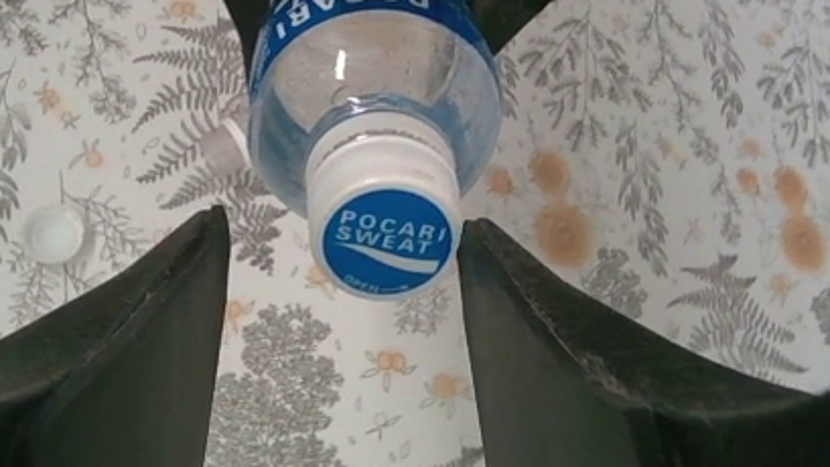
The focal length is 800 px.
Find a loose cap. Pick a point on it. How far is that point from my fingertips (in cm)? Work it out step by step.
Where the fingertips would meet: at (343, 235), depth ~ 14.9 cm
Loose cap: at (59, 234), depth ~ 42.0 cm
Forward = object depth - fingertip depth = 42.0 - 14.9 = 27.1 cm
Right of the fingertips ~ -15.3 cm
Down from the fingertips ~ 3.5 cm
Straight-line distance = sqrt(forward**2 + right**2 + down**2) = sqrt(27.1**2 + (-15.3)**2 + 3.5**2) = 31.3 cm
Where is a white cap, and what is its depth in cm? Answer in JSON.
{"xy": [384, 220], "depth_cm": 14.5}
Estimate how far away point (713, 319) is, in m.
0.52
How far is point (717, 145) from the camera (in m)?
0.57
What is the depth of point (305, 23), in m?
0.17
